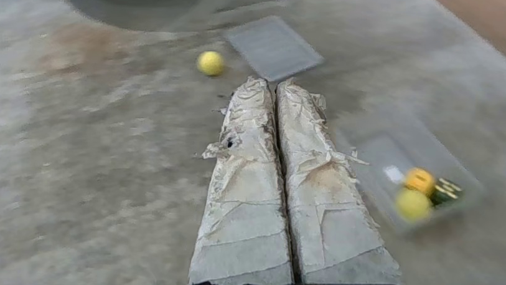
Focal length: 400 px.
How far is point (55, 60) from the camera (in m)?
1.21
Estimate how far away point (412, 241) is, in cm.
75.9
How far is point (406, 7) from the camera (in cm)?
130.6
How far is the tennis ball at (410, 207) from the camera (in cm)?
78.7
